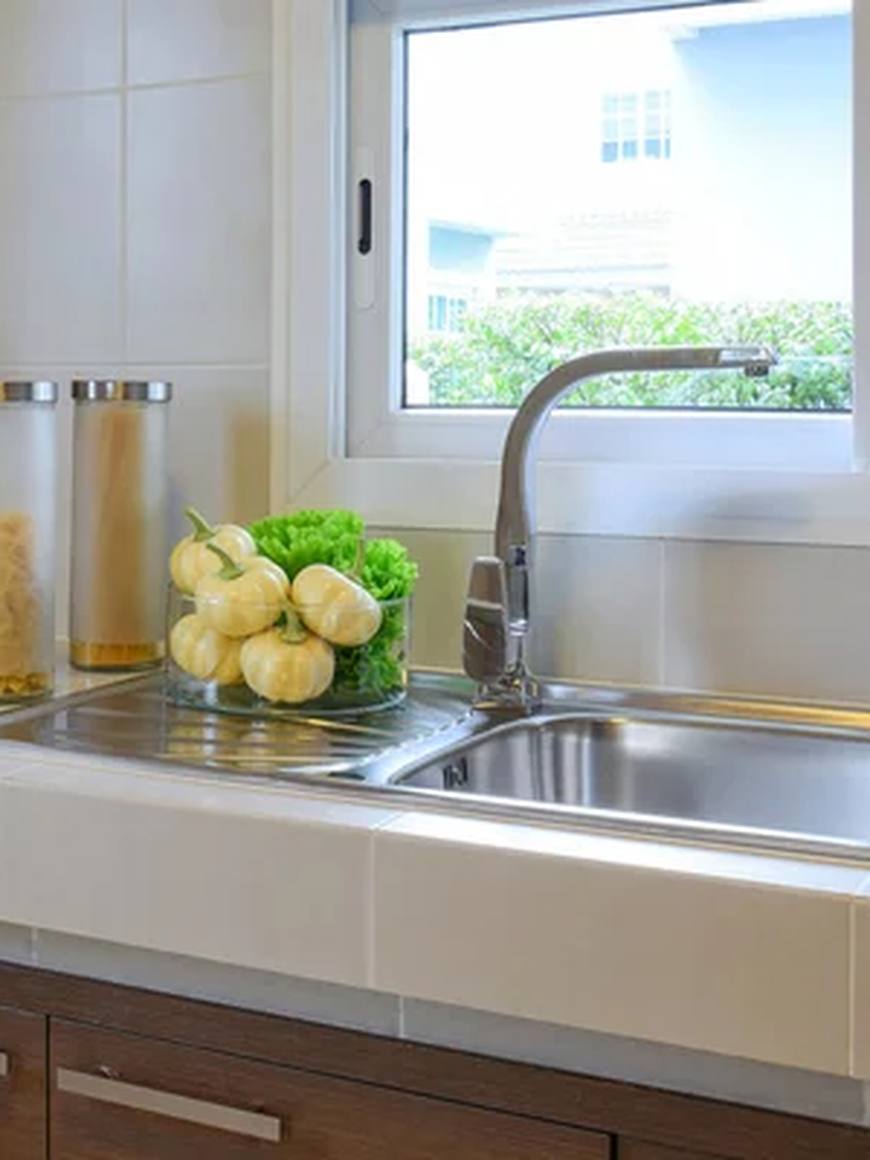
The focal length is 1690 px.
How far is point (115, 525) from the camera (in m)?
1.64
